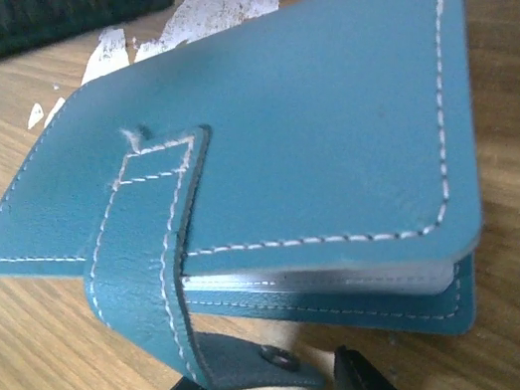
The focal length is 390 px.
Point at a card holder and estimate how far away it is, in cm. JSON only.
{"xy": [276, 168], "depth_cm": 6.2}
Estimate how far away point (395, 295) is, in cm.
9.0
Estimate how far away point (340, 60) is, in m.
0.069
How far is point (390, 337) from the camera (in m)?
0.095
